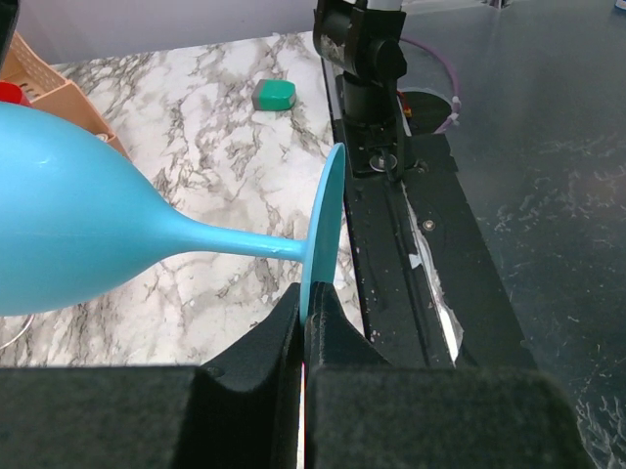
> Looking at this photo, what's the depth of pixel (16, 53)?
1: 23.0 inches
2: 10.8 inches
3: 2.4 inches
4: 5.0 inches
1
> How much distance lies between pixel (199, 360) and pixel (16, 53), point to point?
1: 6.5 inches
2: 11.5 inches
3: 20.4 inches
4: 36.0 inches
3
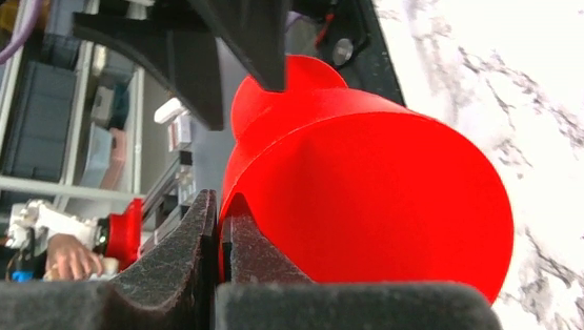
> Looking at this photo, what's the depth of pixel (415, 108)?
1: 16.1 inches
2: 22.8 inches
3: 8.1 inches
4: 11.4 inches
1
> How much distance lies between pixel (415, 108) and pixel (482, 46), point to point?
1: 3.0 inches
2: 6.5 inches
1
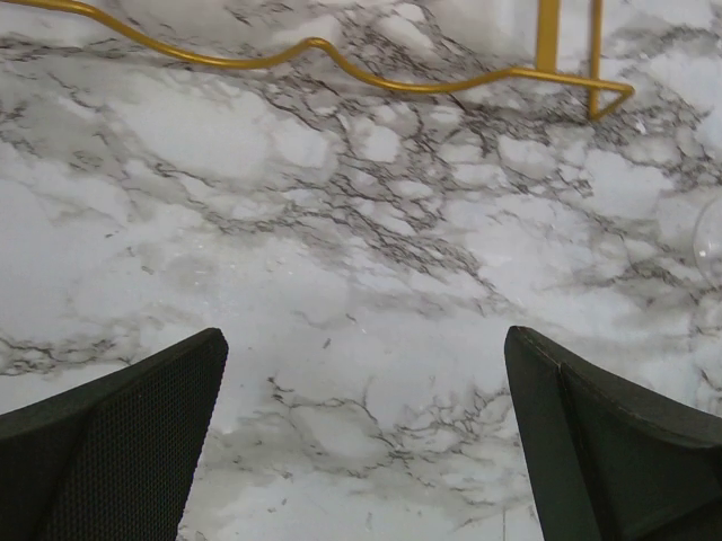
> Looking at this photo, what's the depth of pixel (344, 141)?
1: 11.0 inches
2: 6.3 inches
1
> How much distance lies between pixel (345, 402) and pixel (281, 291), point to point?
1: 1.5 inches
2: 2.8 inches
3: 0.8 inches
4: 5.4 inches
2
